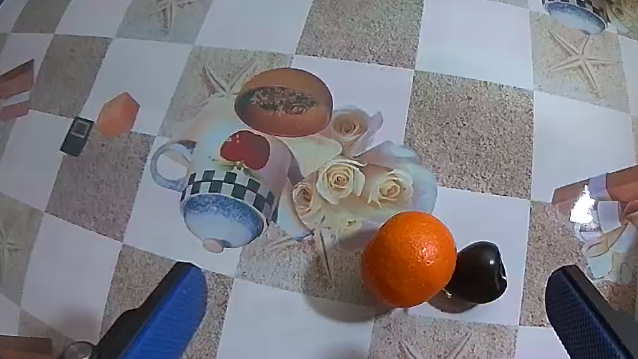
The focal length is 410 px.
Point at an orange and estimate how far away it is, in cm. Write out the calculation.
Position in the image: (407, 260)
Edge pixels: (375, 294), (444, 224)
Size in the image = sqrt((444 - 375)**2 + (294 - 224)**2) = 98 px
Physical size ~ 3.8 cm
Distance from the camera = focal length * physical size / size in the image = 410 * 3.8 / 98 = 15.9 cm
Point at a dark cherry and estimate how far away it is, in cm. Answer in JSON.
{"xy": [478, 282], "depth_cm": 16.1}
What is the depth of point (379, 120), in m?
0.211
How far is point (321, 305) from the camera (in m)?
0.174
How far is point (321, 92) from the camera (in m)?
0.217
